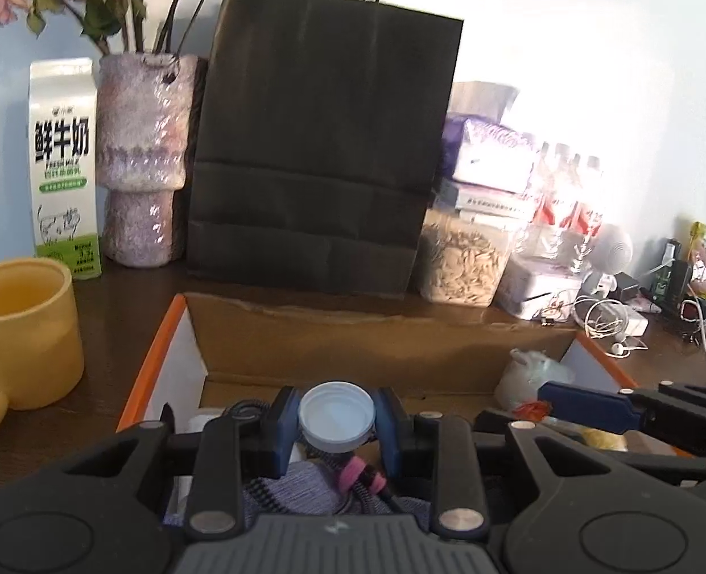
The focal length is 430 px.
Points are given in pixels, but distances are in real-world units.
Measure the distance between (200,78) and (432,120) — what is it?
0.817 ft

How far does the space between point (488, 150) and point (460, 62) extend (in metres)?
0.172

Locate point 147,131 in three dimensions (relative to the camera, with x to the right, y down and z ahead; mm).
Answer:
(-207, -158, 374)

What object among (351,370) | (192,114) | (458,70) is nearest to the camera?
(351,370)

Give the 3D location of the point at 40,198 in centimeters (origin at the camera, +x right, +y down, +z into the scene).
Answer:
(-30.4, -8.8, 32.8)

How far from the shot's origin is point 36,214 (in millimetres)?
330

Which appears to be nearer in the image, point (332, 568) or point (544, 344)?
point (332, 568)

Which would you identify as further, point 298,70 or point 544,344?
point 298,70

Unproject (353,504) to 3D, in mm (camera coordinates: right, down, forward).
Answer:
(1, 105, 187)

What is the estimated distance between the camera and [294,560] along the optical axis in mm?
49

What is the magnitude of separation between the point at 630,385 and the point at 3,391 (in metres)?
0.442

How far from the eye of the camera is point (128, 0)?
11.82 inches

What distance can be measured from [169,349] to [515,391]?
9.64 inches

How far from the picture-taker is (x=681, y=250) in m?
0.660

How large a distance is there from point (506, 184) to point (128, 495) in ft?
1.509

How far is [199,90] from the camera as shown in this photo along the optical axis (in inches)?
15.69

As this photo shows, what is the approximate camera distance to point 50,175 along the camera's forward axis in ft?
1.070

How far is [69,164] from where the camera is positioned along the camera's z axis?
336 mm

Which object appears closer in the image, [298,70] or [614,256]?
[298,70]

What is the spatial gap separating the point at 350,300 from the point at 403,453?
1.241 feet

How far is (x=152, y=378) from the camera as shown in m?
0.195

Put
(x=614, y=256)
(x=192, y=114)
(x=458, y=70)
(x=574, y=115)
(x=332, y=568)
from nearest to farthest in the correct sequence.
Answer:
1. (x=332, y=568)
2. (x=192, y=114)
3. (x=458, y=70)
4. (x=574, y=115)
5. (x=614, y=256)

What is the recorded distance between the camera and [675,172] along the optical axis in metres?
0.606
